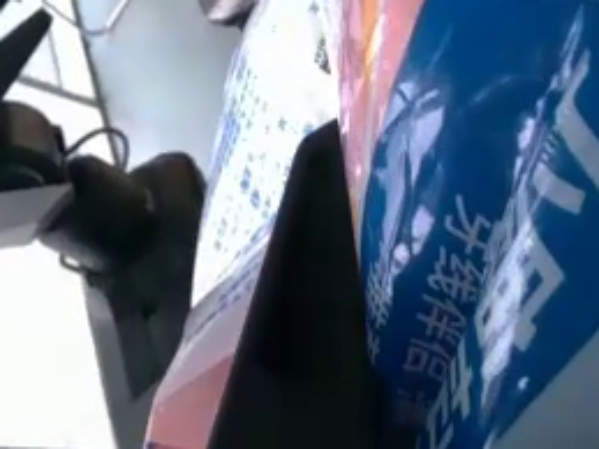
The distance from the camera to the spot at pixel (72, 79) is 322.0 cm.
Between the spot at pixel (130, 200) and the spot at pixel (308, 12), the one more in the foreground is the spot at pixel (308, 12).
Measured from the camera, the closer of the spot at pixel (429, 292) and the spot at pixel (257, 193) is the spot at pixel (429, 292).
